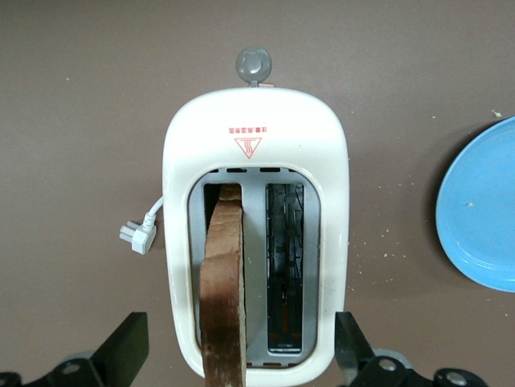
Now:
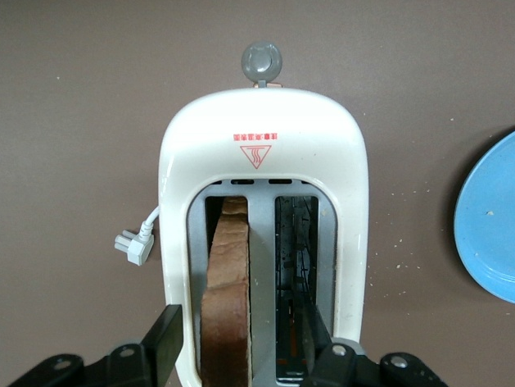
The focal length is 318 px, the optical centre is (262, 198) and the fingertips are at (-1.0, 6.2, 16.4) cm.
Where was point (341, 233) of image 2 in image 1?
[324, 215]
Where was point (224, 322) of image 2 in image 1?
[219, 283]
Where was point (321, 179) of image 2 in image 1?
[306, 167]
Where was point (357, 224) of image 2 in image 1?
[338, 207]
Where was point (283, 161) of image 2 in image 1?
[272, 152]
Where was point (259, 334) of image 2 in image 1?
[252, 308]
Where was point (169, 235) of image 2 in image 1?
[172, 219]
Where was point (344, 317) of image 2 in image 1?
[327, 291]
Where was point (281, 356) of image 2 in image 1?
[273, 330]
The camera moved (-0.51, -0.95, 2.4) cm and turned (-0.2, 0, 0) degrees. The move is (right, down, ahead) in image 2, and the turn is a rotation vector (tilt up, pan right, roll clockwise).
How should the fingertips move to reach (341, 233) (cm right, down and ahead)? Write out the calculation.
In image 1: (324, 215)
Lens distortion: small
Without the rotation = (324, 215) rotated by (0.2, 0, 0) degrees = (324, 214)
Disparity in y = 214 - 233 = -19 px
Pixels from centre = 214 - 198 = 16 px
Depth = (focal length × move down - pixels from centre × move ahead) / disparity = (318 × (-0.95) - 16 × 2.4) / (-19) = (-302.1 - 38.4) / (-19) = -340.5 / (-19) = 17.9 cm
Right of the camera = (x - centre x) × depth / focal length = (341 - 262) × 17.9 / 318 = 4.4 cm
Down from the camera = (y - centre y) × depth / focal length = (233 - 198) × 17.9 / 318 = 2.0 cm
Offset = (right, down, depth) - fingertips = (4.4, 2.0, 17.9) - (-1.0, 6.2, 16.4) = (5.4, -4.2, 1.5) cm
Between the fingers? no
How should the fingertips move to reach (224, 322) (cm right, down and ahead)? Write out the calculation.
In image 1: (219, 283)
Lens distortion: small
Without the rotation = (219, 283) rotated by (0.2, 0, 0) degrees = (219, 282)
Disparity in y = 282 - 322 = -40 px
Pixels from centre = 282 - 198 = 84 px
Depth = (focal length × move down - pixels from centre × move ahead) / disparity = (318 × (-0.95) - 84 × 2.4) / (-40) = (-302.1 - 201.6) / (-40) = -503.7 / (-40) = 12.6 cm
Right of the camera = (x - centre x) × depth / focal length = (224 - 262) × 12.6 / 318 = -1.5 cm
Down from the camera = (y - centre y) × depth / focal length = (322 - 198) × 12.6 / 318 = 4.9 cm
Offset = (right, down, depth) - fingertips = (-1.5, 4.9, 12.6) - (-1.0, 6.2, 16.4) = (-0.5, -1.3, -3.8) cm
Between the fingers? maybe
